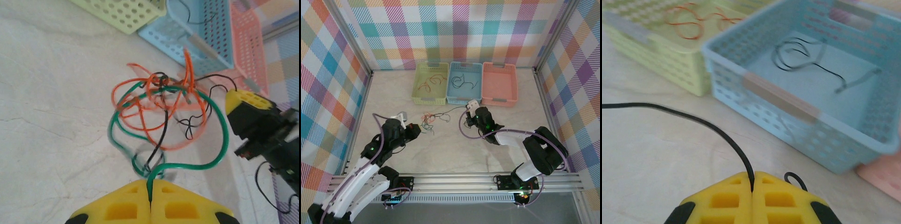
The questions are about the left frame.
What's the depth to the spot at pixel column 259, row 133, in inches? 11.2 in from the camera.
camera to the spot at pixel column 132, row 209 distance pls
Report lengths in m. 0.071 m.
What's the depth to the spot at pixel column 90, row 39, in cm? It's 29.7 cm away.
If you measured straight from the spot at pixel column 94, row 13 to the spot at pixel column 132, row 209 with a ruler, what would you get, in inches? Somewhere around 12.1 in.
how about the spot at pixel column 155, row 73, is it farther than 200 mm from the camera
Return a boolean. True
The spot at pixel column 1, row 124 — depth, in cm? I'd say 20.1 cm.
